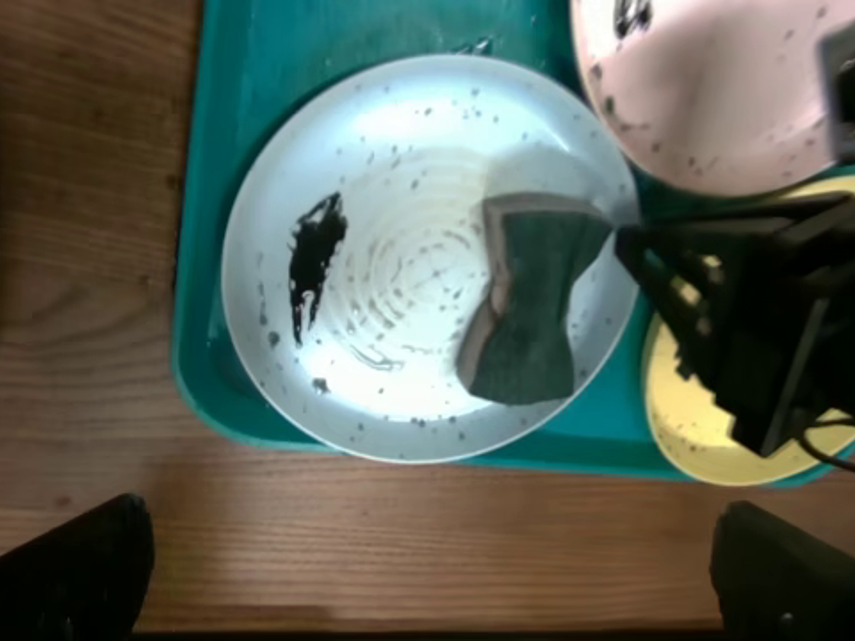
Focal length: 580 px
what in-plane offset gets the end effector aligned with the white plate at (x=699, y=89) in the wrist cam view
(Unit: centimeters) Right by 12.0 cm, up by 5.2 cm.
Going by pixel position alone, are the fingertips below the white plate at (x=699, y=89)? Yes.
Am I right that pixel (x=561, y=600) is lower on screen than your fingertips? Yes.
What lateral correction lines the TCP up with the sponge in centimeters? Right by 4.4 cm.
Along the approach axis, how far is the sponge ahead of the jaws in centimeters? 16.1 cm.
